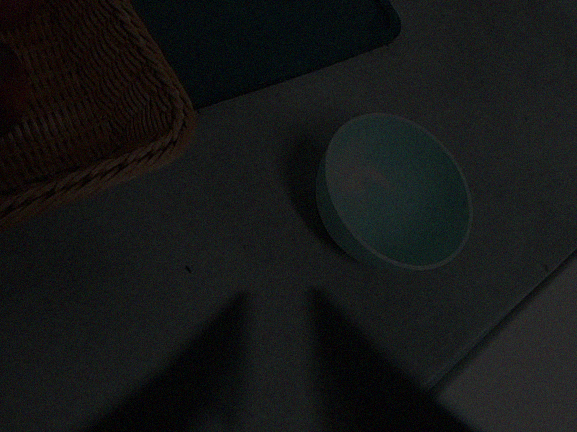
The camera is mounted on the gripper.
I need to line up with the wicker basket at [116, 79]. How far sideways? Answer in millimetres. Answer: 108 to the left
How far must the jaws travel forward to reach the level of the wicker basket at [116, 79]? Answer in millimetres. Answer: 250
